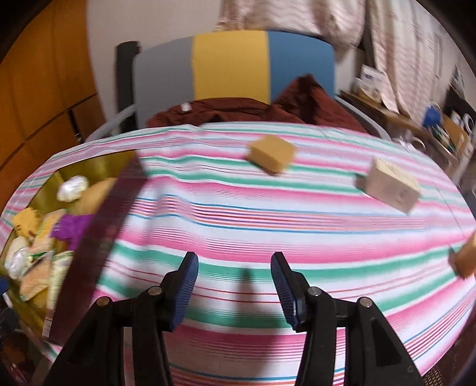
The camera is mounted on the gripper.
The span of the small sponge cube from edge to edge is 6.8 cm.
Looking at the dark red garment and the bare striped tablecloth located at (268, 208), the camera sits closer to the bare striped tablecloth.
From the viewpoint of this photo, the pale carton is 20.1 cm away.
